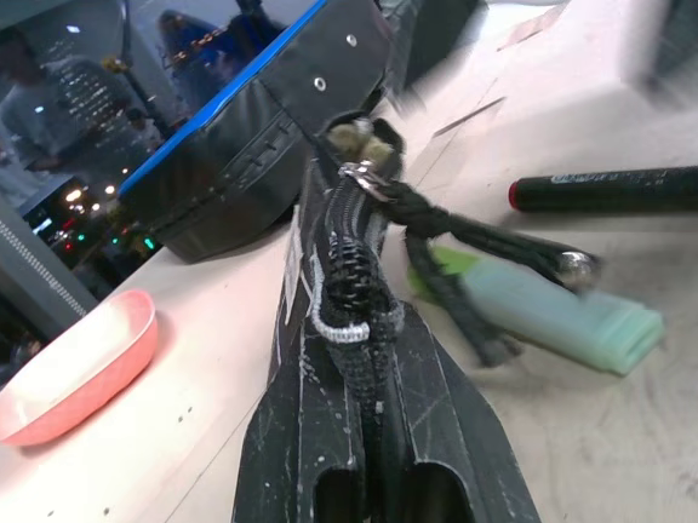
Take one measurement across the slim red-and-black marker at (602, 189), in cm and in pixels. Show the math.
True span: about 1.9 cm
Edge pixels: (602, 172), (603, 213)
Apparent span = sqrt((603 - 602)^2 + (213 - 172)^2) = 41 px
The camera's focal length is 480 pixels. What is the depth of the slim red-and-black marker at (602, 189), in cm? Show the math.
Depth = focal length * true span / apparent span = 480 * 1.9 / 41 = 22.2 cm
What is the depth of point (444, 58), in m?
0.150
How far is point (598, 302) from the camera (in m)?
0.166
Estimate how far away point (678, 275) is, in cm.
16.7
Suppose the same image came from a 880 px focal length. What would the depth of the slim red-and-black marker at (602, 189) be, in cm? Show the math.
Depth = focal length * true span / apparent span = 880 * 1.9 / 41 = 40.8 cm
